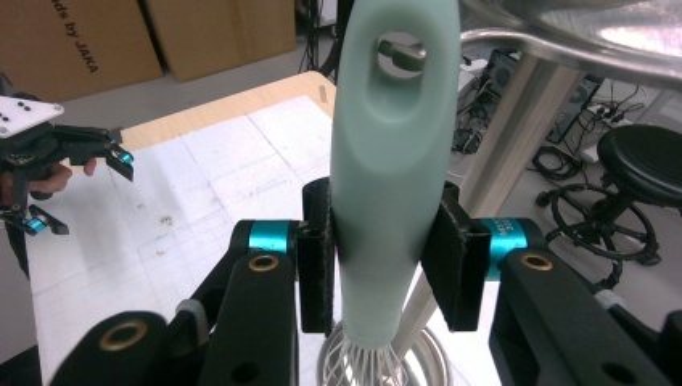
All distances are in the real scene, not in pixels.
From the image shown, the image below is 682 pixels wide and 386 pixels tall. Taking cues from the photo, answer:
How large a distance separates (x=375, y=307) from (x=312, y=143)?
1.751ft

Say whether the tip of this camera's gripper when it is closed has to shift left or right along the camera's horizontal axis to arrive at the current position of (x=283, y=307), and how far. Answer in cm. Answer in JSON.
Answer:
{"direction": "left", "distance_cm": 1.8}

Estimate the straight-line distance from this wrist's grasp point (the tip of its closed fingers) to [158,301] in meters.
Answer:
0.41

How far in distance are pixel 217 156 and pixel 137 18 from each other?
1524 millimetres

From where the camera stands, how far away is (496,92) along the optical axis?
1.63 metres

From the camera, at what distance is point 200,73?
1.91 m

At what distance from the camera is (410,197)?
0.08 m

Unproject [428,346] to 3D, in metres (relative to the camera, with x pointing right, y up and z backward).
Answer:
(0.100, -0.176, -0.397)

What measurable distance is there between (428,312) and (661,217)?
1.77m

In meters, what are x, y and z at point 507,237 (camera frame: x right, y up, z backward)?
(0.038, -0.010, -0.078)

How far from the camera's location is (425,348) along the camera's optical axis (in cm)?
39.6

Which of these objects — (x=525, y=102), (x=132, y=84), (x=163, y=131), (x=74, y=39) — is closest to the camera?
(x=525, y=102)

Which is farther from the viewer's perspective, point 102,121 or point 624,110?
point 624,110

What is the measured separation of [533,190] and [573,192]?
0.15 m

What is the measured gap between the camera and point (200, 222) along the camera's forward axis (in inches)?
19.95

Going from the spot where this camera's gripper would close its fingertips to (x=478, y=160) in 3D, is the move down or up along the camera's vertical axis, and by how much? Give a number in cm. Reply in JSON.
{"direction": "up", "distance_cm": 2.0}

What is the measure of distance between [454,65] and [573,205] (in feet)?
5.08

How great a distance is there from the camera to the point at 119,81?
179.1 centimetres

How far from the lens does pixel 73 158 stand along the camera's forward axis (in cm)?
41.8

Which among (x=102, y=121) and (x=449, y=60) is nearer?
(x=449, y=60)

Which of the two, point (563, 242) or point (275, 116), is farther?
point (563, 242)

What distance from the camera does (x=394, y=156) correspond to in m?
0.07

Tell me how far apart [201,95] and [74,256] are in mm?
1528

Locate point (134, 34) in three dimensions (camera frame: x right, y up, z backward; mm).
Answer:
(-1009, 773, -1697)

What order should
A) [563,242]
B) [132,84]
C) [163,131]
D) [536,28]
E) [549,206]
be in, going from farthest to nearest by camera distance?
[132,84]
[549,206]
[563,242]
[163,131]
[536,28]

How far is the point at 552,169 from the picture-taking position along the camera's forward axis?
158.1 centimetres

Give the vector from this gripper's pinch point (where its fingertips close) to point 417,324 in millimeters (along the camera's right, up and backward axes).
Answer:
(46, -88, -138)
